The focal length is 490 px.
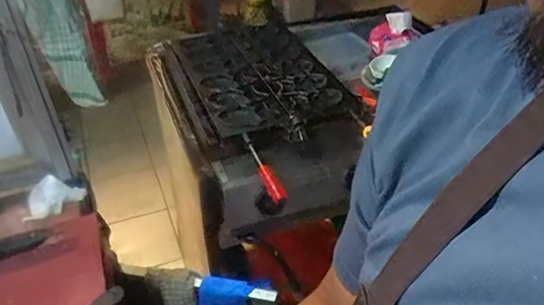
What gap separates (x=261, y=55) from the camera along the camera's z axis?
126.9 cm

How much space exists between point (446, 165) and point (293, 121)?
78.3 centimetres

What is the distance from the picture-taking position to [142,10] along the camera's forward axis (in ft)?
7.848

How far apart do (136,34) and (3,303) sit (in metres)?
1.919

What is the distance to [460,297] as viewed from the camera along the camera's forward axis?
0.211m

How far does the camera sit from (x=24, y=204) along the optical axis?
33.84 inches

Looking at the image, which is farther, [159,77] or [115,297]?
[159,77]

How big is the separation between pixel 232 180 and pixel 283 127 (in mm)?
158

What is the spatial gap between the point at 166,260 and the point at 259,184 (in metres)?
1.165

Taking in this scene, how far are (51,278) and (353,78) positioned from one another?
3.447 feet

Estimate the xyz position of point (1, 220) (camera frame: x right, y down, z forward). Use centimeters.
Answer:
(-46.3, 11.6, 83.6)

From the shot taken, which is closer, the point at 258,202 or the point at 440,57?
the point at 440,57

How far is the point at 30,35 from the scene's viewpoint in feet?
2.555

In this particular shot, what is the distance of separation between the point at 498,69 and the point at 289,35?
116.6 centimetres

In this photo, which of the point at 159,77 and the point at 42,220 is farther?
the point at 159,77

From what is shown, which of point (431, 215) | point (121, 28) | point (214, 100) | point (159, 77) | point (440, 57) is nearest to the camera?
point (431, 215)

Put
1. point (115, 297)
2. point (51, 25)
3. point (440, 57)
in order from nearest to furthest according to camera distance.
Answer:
point (440, 57)
point (115, 297)
point (51, 25)

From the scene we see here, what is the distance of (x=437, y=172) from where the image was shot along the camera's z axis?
0.250 metres

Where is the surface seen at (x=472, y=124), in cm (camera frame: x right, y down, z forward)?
(9.7, -1.4, 23.6)

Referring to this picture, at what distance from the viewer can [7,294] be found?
2.318 ft

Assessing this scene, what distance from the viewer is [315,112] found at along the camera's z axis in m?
1.060

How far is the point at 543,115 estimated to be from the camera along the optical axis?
20.2cm

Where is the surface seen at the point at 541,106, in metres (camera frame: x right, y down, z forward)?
(0.113, -0.020, 0.205)
